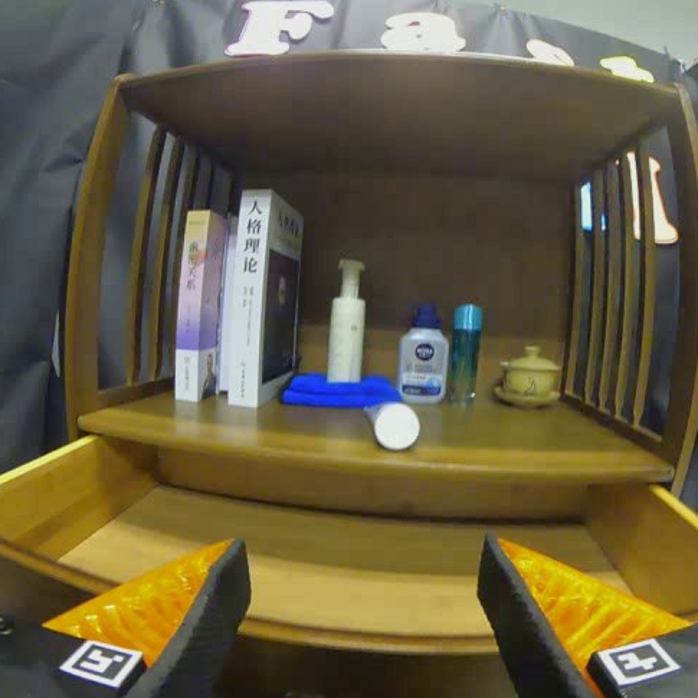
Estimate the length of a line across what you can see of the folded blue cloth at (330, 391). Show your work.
Physical size ≈ 13.1 cm
Endpoints: (284, 389), (399, 394)
Size in the image = √((399 - 284)² + (394 - 389)²) = 115 px
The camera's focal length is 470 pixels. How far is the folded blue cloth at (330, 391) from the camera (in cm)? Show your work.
Depth = focal length × physical size / size in the image = 470 × 13.1 / 115 = 53.5 cm
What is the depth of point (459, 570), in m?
0.365
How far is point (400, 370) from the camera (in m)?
0.582
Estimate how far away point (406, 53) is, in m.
0.331
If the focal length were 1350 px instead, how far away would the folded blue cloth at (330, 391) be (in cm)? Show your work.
Depth = focal length × physical size / size in the image = 1350 × 13.1 / 115 = 153.8 cm
